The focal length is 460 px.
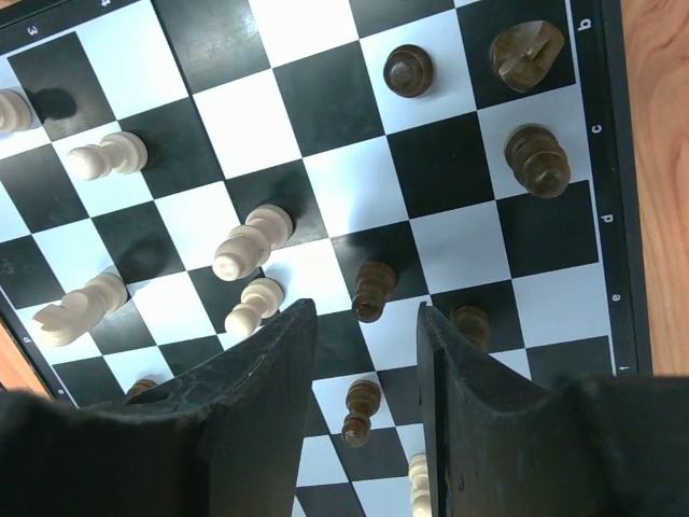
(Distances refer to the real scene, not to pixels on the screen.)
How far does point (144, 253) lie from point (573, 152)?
17.1 cm

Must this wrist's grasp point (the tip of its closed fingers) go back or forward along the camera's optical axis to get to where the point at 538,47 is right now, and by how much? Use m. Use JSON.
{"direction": "back", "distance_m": 0.044}

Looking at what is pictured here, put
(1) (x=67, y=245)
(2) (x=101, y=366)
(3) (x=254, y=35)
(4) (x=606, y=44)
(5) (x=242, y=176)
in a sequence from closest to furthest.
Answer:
(4) (x=606, y=44) < (3) (x=254, y=35) < (5) (x=242, y=176) < (1) (x=67, y=245) < (2) (x=101, y=366)

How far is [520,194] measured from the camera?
156 mm

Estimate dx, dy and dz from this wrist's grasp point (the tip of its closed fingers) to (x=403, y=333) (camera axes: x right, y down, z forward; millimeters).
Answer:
(18, 14, 39)

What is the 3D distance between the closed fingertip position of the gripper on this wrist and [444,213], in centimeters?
4.7

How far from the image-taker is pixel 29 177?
0.197 m

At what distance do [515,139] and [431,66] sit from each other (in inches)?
1.38

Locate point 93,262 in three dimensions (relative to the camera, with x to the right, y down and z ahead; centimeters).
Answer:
(-10.7, 0.2, 20.7)

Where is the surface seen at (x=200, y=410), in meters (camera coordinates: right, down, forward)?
(-0.019, 0.020, 0.063)

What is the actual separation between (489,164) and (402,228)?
1.53 inches

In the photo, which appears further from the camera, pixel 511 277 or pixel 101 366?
pixel 101 366

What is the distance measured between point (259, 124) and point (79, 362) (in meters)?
0.154

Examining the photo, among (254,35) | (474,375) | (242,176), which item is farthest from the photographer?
(242,176)

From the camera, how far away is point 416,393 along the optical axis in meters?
0.200

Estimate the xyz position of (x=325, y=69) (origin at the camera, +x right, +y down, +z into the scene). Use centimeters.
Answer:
(-0.6, -6.3, 15.4)

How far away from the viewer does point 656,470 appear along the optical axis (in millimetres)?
28

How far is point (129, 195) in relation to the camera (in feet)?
0.624

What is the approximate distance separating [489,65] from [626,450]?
138mm

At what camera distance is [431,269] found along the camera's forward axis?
0.175 meters

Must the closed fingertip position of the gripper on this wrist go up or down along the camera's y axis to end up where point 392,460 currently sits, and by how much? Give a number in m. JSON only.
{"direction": "down", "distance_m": 0.079}

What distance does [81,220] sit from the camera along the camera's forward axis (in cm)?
20.0

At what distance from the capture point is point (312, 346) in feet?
0.465

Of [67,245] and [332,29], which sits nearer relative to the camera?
[332,29]

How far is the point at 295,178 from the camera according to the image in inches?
6.77

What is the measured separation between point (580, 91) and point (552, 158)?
40 mm
